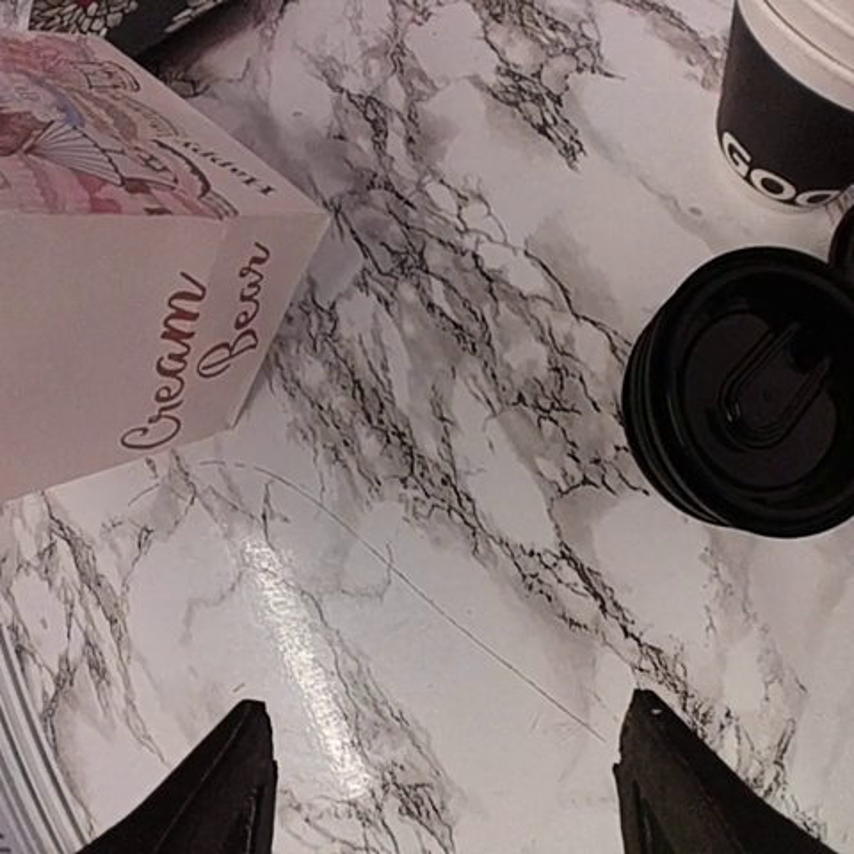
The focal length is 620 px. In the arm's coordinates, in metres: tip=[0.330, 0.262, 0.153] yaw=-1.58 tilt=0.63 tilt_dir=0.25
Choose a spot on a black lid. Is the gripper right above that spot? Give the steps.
Black lid: at (762, 392)
Going straight down, the gripper lands at: (512, 607)
Gap right in the picture ≈ 0.088 m
Gap up in the picture ≈ 0.073 m
Picture right, in the arm's axes = (cos(yaw), sin(yaw)) = (cos(-1.58), sin(-1.58)) = (-0.009, -1.000)
Picture up, in the arm's axes = (-sin(yaw), cos(yaw)) = (1.000, -0.009)
Move = gap right × picture right + gap up × picture up = 0.088 × (-0.009, -1.000) + 0.073 × (1.000, -0.009) = (0.072, -0.089) m
New position = tip + move = (0.330, 0.262) + (0.072, -0.089) = (0.402, 0.173) m
Distance to move = √(0.072² + (-0.089)²) = 0.114 m
Lined up (within 0.02 m)? 0.114 ≥ 0.02, so no
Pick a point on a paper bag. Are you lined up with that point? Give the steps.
Paper bag: at (96, 257)
Going straight down, the gripper lands at: (512, 607)
Gap right in the picture ≈ -0.093 m
Gap up in the picture ≈ 0.102 m
Picture right, in the arm's axes = (cos(yaw), sin(yaw)) = (cos(-1.58), sin(-1.58)) = (-0.009, -1.000)
Picture up, in the arm's axes = (-sin(yaw), cos(yaw)) = (1.000, -0.009)
Move = gap right × picture right + gap up × picture up = -0.093 × (-0.009, -1.000) + 0.102 × (1.000, -0.009) = (0.103, 0.092) m
New position = tip + move = (0.330, 0.262) + (0.103, 0.092) = (0.433, 0.354) m
Distance to move = √(0.103² + 0.092²) = 0.138 m
Lined up (within 0.02 m)? 0.138 ≥ 0.02, so no
